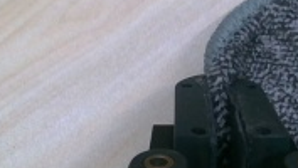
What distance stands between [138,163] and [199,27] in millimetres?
73

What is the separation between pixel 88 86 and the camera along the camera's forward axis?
0.425 ft

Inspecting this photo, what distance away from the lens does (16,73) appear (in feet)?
0.440

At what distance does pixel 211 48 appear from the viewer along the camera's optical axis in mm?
107

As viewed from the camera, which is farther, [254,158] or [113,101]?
[113,101]

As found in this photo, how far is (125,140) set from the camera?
122mm

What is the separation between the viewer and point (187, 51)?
0.424ft

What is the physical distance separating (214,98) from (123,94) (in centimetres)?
3.9

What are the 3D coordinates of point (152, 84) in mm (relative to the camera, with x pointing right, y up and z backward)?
(1, 0, -127)

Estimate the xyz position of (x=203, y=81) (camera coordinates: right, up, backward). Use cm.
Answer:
(1.6, 0.1, -10.3)

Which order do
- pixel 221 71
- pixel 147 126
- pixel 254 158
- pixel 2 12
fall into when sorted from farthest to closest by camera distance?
pixel 2 12 > pixel 147 126 > pixel 221 71 > pixel 254 158

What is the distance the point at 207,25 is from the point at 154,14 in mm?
20

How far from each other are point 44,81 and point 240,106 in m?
0.074

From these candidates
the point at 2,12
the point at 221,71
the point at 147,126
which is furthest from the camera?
the point at 2,12

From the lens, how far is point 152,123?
0.403 ft

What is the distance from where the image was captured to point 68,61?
13.3 cm

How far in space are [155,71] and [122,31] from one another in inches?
0.79

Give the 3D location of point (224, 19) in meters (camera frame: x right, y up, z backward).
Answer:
(0.025, 0.021, -0.119)

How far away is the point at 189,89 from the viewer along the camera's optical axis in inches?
3.85

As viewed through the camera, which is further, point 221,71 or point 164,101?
point 164,101

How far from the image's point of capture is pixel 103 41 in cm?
13.4

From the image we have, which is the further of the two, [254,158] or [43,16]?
[43,16]
